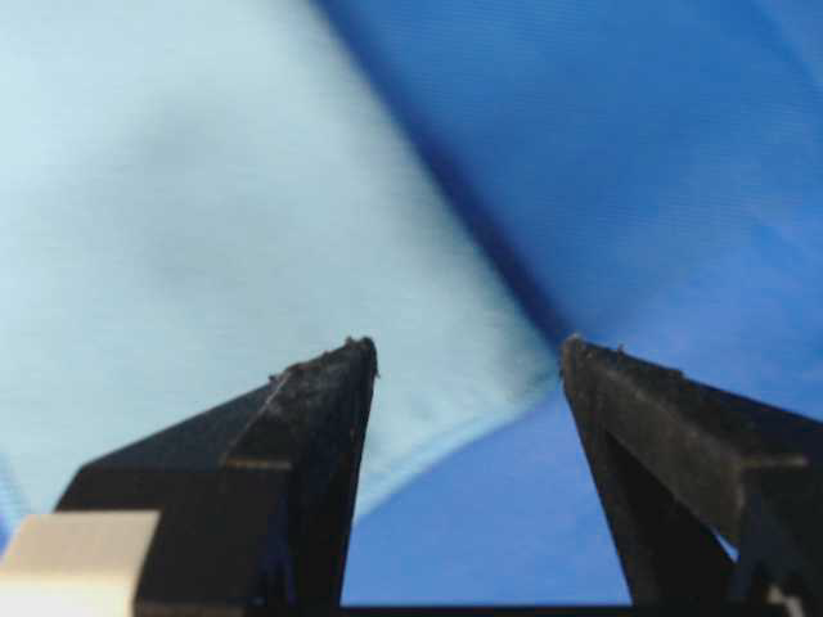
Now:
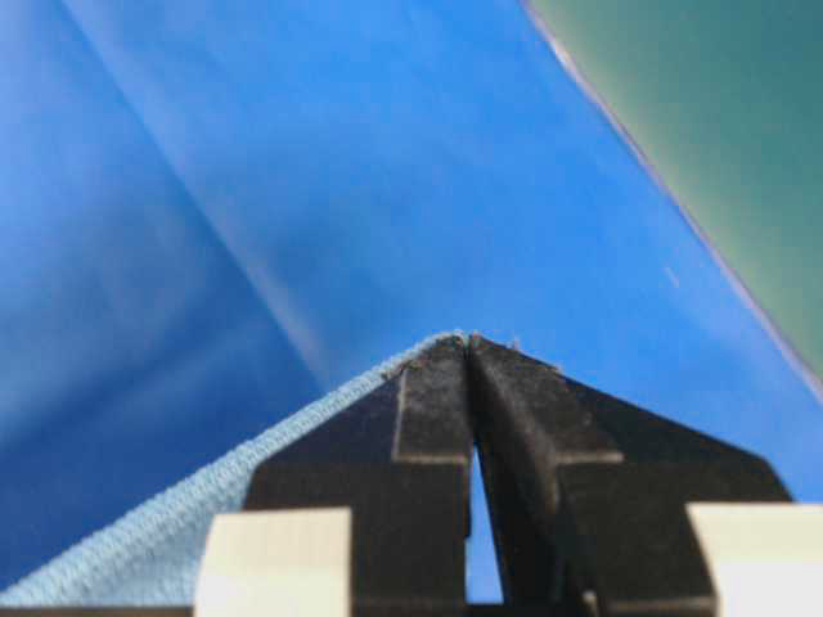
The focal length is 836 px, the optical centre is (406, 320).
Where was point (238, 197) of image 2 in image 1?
out of view
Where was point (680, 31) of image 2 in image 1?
out of view
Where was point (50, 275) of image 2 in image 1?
out of view
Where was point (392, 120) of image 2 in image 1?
out of view
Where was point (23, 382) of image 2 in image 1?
out of view
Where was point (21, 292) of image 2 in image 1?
out of view
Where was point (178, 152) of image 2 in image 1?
out of view
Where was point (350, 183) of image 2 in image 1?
out of view
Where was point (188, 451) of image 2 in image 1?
out of view
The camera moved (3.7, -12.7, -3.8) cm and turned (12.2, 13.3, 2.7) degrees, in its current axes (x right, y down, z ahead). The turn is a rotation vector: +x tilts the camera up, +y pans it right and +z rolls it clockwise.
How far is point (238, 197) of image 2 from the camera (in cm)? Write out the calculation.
Same point in image 1: out of view, so can't triangulate
Depth: about 31.1 cm
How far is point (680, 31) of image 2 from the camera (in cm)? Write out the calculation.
Same point in image 1: out of view, so can't triangulate
Depth: about 36.3 cm
